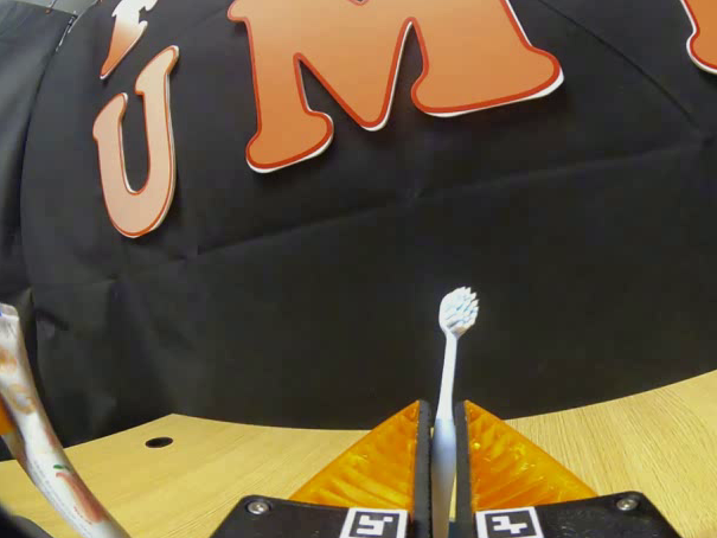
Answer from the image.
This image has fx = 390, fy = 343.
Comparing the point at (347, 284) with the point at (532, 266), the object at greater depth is the point at (347, 284).
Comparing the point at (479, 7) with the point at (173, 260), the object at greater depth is the point at (173, 260).
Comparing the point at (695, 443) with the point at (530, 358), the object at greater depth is the point at (530, 358).
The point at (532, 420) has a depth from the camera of 36.3 centimetres.
